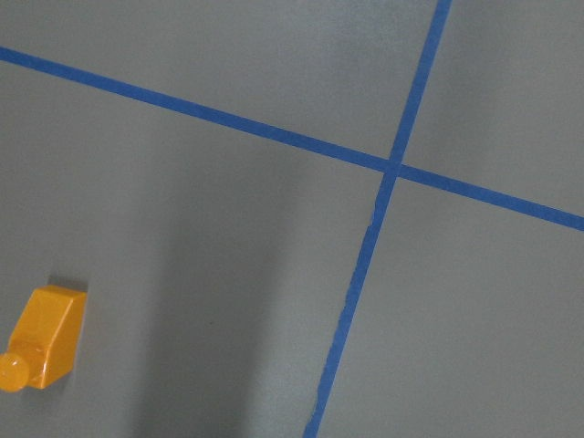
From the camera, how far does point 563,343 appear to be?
31.7 centimetres

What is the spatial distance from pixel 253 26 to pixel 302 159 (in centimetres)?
10.6

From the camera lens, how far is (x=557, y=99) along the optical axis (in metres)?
0.31

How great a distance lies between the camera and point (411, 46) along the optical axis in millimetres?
313

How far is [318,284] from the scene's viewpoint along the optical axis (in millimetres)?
322

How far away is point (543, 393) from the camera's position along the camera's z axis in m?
0.32

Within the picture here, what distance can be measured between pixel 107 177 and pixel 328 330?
20.7 cm

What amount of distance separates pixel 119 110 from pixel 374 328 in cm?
25.6

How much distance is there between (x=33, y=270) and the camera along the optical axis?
32.9cm

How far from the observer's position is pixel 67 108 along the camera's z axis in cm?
32.4

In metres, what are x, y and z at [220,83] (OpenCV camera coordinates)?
(-0.055, -0.102, 0.320)

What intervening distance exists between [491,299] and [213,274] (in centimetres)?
21.1

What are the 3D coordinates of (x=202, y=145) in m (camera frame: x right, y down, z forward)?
(-0.069, -0.055, 0.321)

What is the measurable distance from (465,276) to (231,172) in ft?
0.64

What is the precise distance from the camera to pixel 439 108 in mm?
314

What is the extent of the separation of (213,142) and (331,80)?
0.329 ft

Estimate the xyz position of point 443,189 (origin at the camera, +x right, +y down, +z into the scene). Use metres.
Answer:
(0.112, -0.021, 0.316)

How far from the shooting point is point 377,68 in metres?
0.32
